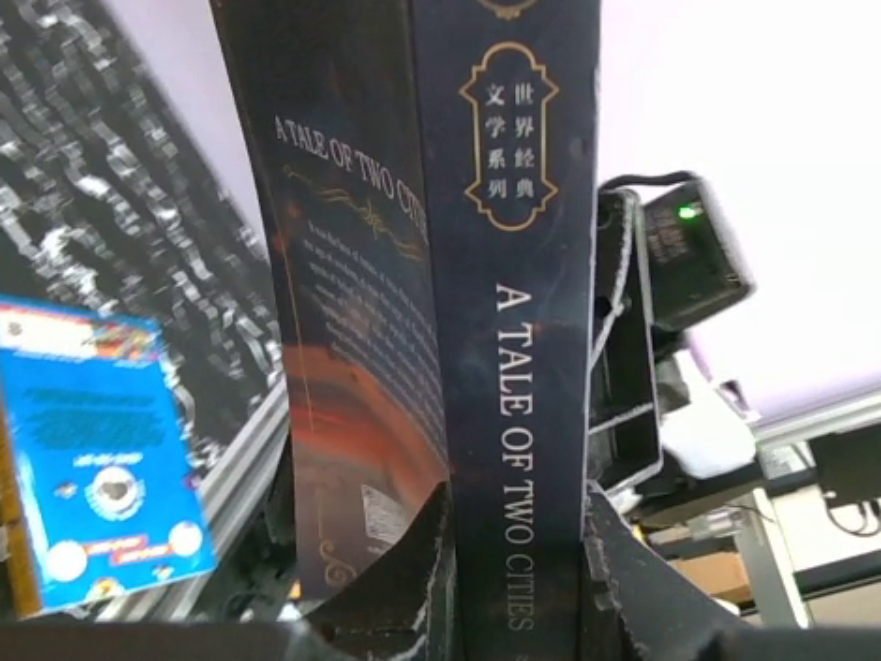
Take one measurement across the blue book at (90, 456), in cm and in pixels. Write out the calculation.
Physical size ≈ 19.8 cm
Endpoints: (61, 308), (117, 594)
Size in the image = √((117 - 61)² + (594 - 308)²) = 291 px
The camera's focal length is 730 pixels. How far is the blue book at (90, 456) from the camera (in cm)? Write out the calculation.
Depth = focal length · physical size / size in the image = 730 · 19.8 / 291 = 49.7 cm
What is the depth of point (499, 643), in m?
0.120
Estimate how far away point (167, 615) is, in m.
0.518
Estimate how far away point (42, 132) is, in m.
0.558
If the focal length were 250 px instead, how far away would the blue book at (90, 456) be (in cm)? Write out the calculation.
Depth = focal length · physical size / size in the image = 250 · 19.8 / 291 = 17.0 cm
